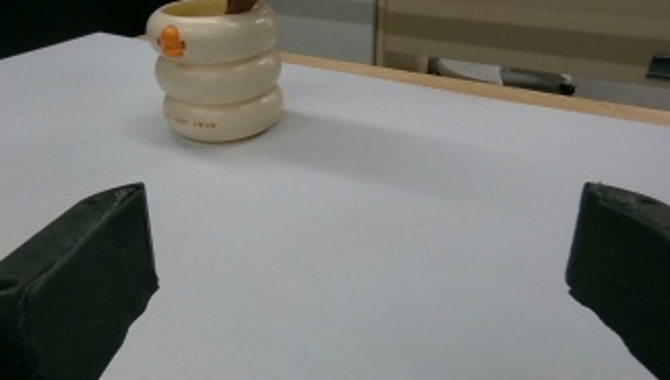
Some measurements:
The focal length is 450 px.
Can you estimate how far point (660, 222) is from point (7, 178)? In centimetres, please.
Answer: 38
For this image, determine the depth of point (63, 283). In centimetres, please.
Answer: 6
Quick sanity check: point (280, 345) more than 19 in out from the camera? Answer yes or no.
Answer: no
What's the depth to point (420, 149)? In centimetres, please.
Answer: 35
